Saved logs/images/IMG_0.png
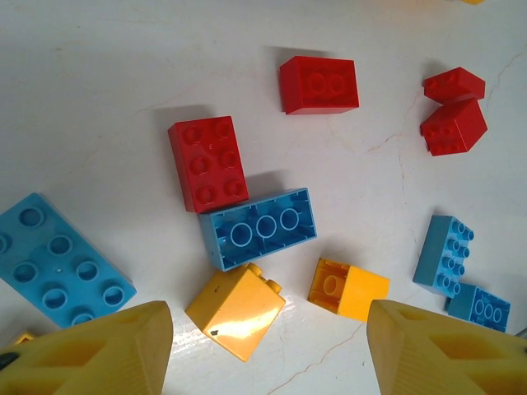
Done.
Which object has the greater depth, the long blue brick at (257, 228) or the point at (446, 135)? the point at (446, 135)
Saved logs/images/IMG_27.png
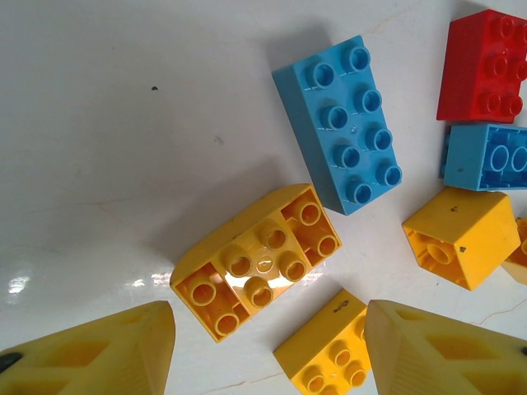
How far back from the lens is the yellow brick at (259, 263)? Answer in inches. 4.8 inches
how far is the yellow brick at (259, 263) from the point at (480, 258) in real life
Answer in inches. 4.2 inches
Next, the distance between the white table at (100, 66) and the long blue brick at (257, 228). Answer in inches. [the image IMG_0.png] 4.7 inches
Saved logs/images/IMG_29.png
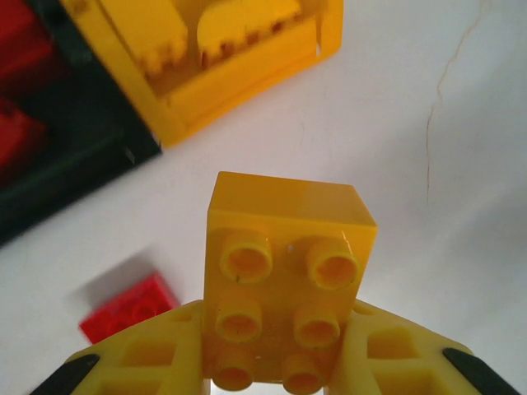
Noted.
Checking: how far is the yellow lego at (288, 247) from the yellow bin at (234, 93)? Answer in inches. 5.2 inches
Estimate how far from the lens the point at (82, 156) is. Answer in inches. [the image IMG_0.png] 6.3 inches
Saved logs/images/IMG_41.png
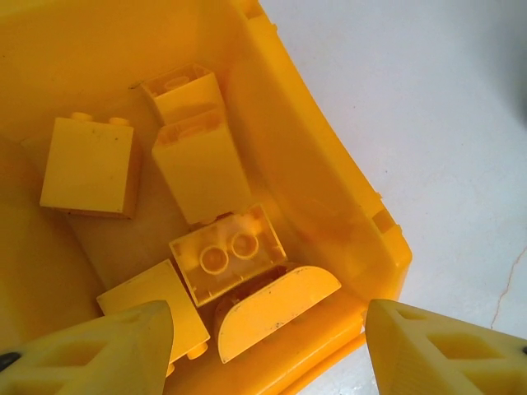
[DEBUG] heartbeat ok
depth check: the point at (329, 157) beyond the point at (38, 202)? no
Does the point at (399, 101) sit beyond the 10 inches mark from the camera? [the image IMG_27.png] no
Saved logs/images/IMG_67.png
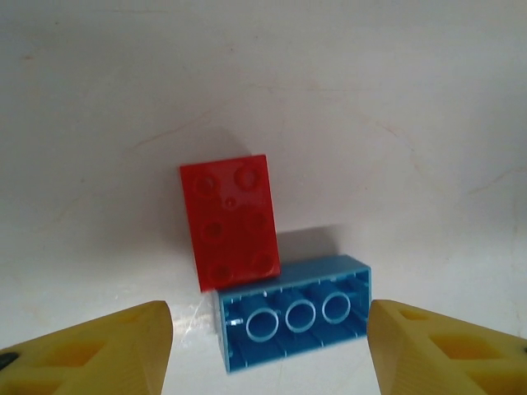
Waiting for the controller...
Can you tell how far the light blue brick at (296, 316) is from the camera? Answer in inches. 5.2 inches
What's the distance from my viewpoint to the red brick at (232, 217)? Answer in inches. 4.7 inches
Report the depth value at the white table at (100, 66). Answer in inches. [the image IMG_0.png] 6.5 inches
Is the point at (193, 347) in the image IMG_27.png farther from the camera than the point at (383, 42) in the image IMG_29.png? no
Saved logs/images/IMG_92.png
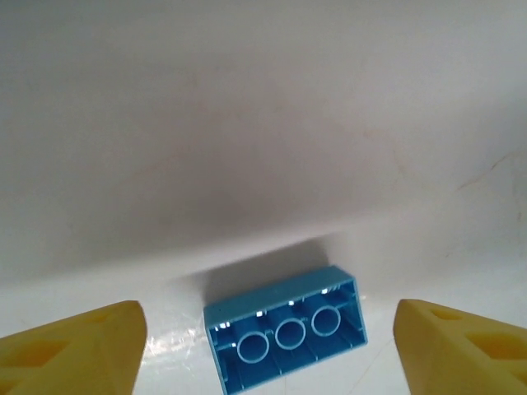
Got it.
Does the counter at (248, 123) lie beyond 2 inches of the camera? yes
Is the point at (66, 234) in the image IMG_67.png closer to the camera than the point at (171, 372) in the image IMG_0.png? yes
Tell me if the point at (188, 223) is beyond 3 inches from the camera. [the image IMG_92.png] yes
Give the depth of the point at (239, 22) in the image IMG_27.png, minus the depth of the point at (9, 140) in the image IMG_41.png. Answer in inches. -0.9 inches
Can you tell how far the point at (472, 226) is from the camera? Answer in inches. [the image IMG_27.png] 5.7 inches
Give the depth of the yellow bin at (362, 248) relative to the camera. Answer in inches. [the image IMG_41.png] 5.0 inches
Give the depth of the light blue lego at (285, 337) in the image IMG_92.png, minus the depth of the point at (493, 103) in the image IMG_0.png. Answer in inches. -8.2 inches
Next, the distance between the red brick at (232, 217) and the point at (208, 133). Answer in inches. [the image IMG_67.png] 1.5 inches
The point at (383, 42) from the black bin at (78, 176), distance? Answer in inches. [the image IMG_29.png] 8.4 inches
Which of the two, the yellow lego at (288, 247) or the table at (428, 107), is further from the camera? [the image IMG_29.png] the table
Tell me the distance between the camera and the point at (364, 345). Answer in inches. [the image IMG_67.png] 6.6 inches
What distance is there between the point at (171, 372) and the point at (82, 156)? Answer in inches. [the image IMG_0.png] 5.0 inches
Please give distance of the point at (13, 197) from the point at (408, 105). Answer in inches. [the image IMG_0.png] 11.1 inches
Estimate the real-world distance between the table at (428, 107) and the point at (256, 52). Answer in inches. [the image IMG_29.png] 5.6 inches
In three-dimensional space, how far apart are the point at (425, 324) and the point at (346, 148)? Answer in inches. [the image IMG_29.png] 5.8 inches
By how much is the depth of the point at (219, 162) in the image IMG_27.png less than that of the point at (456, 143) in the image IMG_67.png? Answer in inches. 1.6 inches
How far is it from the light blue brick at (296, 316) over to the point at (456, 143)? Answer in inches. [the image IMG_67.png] 4.9 inches
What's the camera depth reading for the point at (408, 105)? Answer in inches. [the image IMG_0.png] 10.9 inches
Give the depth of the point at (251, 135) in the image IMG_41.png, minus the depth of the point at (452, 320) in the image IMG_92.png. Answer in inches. 3.5 inches
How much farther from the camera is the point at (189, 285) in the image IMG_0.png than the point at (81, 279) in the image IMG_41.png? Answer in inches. 2.0 inches
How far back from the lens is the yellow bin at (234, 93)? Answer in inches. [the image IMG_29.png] 7.0 inches
